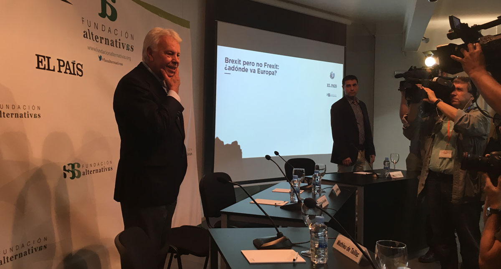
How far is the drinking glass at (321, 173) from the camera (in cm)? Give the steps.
Opposite edges: (320, 163), (320, 193)
True size: about 22.9 cm
Size in pixels = 193 - 163 = 30 px
Focal length: about 340 px
Depth = focal length * true size / size in pixels = 340 * 22.9 / 30 = 259.5 cm
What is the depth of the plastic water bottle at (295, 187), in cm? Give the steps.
Opposite edges: (295, 174), (295, 202)
True size: about 19.9 cm
Size in pixels = 202 - 174 = 28 px
Depth = focal length * true size / size in pixels = 340 * 19.9 / 28 = 241.6 cm
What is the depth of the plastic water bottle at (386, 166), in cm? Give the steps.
Opposite edges: (386, 157), (386, 177)
True size: about 20.4 cm
Size in pixels = 177 - 157 = 20 px
Depth = focal length * true size / size in pixels = 340 * 20.4 / 20 = 346.8 cm
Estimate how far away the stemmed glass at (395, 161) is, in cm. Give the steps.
Opposite edges: (395, 153), (394, 169)
True size: about 16.4 cm
Size in pixels = sqrt((395 - 394)^2 + (169 - 153)^2) = 16 px
Depth = focal length * true size / size in pixels = 340 * 16.4 / 16 = 348.5 cm
